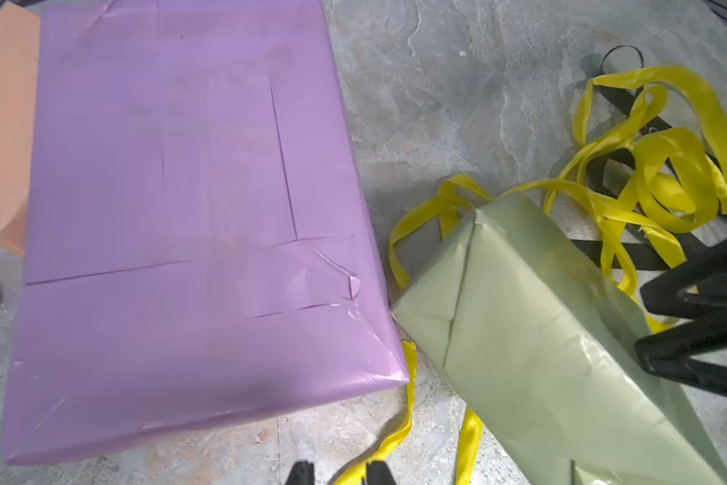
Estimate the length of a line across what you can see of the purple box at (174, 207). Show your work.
Actual size ≈ 16.2 cm
Endpoints: (26, 241), (355, 167)
Apparent size = √((355 − 26)² + (241 − 167)²) = 337 px
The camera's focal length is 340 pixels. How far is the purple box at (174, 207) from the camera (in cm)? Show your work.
Depth = focal length × actual size ÷ apparent size = 340 × 16.2 ÷ 337 = 16.3 cm
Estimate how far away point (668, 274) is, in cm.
16.7
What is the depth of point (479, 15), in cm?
39.0
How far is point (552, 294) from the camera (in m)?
0.139
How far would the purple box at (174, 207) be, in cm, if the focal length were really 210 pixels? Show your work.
Depth = focal length × actual size ÷ apparent size = 210 × 16.2 ÷ 337 = 10.1 cm
